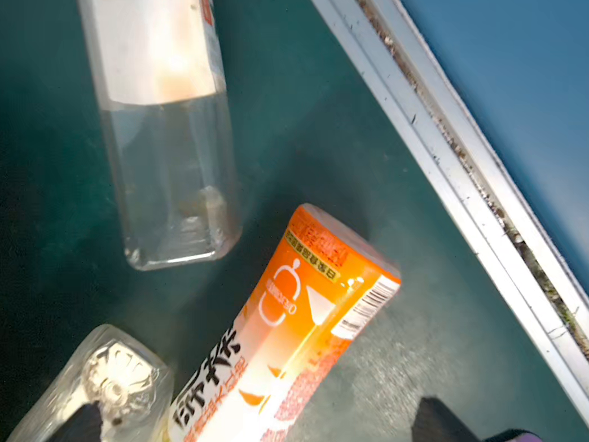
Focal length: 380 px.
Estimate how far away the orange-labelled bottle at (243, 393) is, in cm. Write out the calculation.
True size: about 5.2 cm
Endpoints: (200, 365), (293, 426)
Size in the image = sqrt((293 - 200)^2 + (426 - 365)^2) = 111 px
Depth = focal length * true size / size in the image = 380 * 5.2 / 111 = 17.8 cm
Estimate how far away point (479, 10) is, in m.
0.190
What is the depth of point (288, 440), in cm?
23.7
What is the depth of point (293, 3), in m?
0.202
